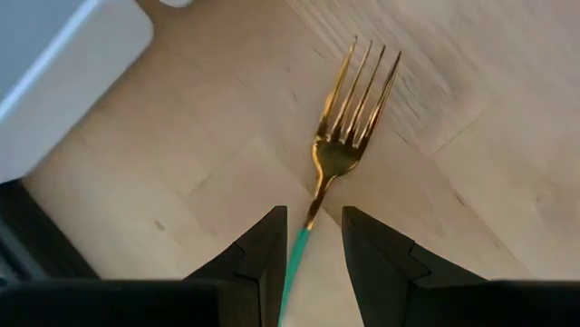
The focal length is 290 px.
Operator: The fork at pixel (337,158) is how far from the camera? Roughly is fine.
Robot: 12 cm.
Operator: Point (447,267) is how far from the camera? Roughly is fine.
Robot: 6 cm.
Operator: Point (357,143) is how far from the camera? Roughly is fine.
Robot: 12 cm.
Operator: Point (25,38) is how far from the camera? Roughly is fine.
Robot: 13 cm.
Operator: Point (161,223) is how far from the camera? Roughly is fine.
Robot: 14 cm.
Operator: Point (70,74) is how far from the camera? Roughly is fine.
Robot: 11 cm.
